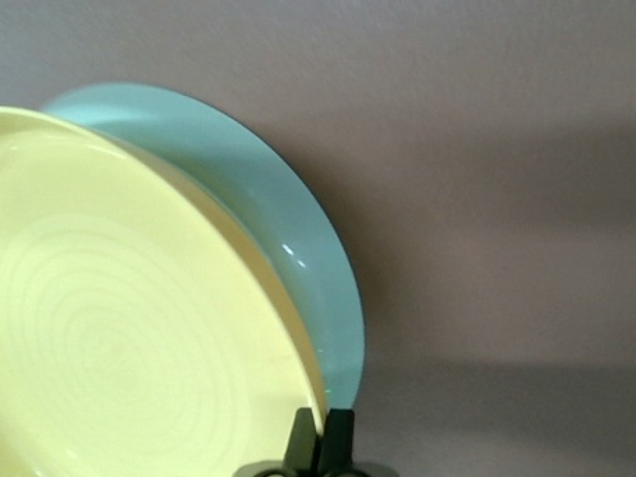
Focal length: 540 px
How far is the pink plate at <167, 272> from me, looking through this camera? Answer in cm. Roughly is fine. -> Not found.
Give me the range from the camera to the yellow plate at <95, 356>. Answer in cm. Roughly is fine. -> 20 cm.
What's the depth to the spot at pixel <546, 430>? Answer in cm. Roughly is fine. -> 18 cm.
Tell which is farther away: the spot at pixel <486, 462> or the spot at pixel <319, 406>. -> The spot at pixel <486, 462>.
